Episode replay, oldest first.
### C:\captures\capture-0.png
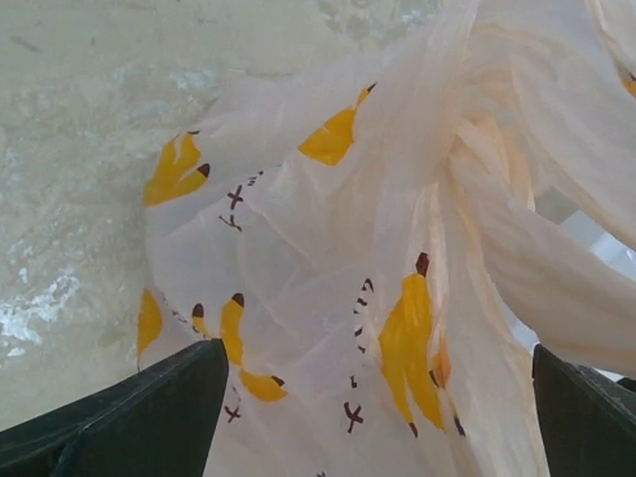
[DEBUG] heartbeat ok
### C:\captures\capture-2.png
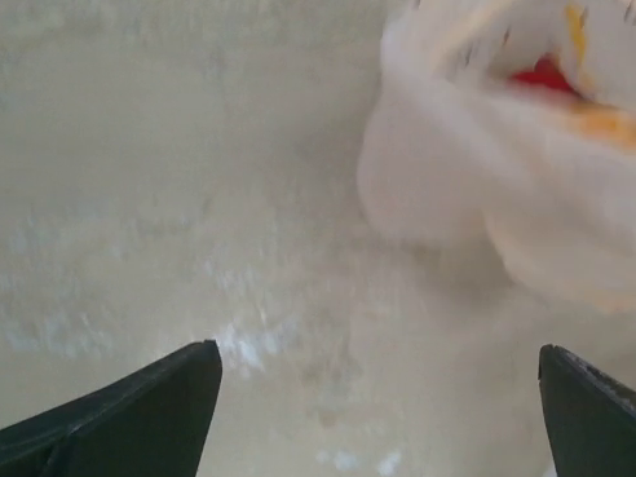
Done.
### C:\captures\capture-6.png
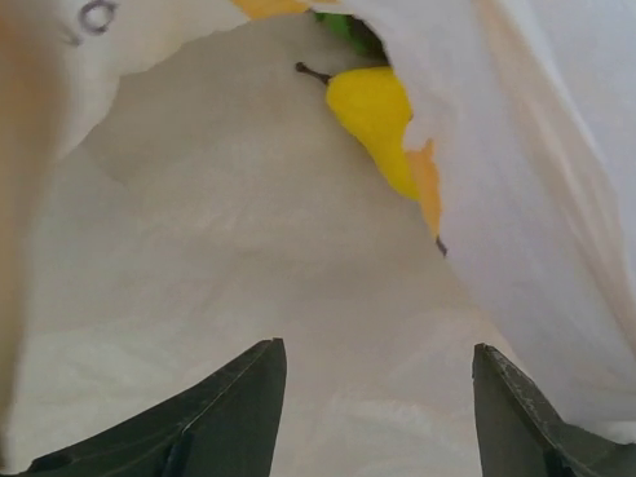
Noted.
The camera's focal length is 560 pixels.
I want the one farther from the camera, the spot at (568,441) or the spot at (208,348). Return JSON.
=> {"answer": "spot at (208,348)"}
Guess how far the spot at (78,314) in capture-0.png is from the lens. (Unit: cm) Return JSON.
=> {"answer_cm": 37.0}
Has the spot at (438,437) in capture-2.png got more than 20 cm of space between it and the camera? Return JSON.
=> {"answer": true}
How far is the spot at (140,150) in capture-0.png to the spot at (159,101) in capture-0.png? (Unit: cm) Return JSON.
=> {"answer_cm": 3.5}
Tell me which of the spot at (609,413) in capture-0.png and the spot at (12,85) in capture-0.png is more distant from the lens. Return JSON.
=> {"answer": "spot at (12,85) in capture-0.png"}
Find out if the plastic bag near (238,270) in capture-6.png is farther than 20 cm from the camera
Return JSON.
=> {"answer": true}
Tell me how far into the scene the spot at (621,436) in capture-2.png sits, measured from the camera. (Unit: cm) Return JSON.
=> {"answer_cm": 8.4}
